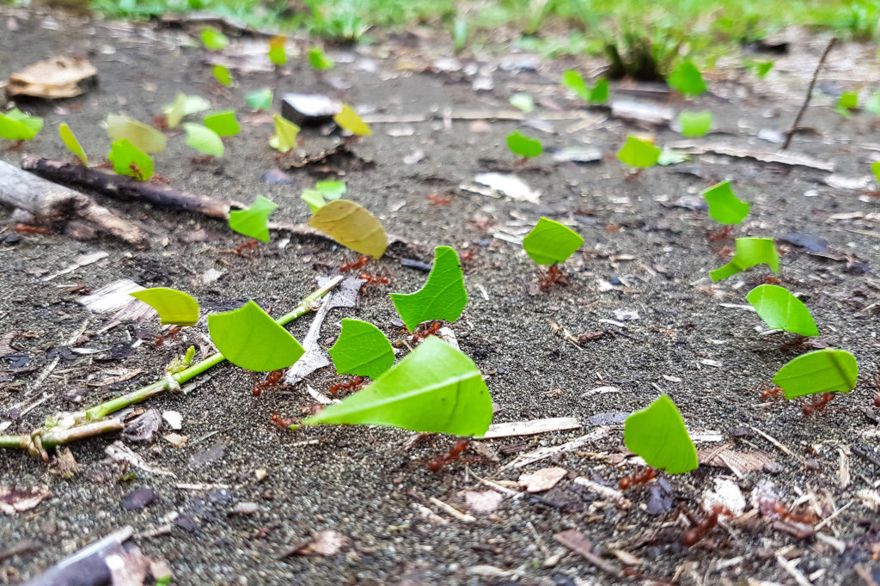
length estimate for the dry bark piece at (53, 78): 46 mm.
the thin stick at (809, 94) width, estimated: 3 mm.
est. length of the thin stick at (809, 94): 59 mm.
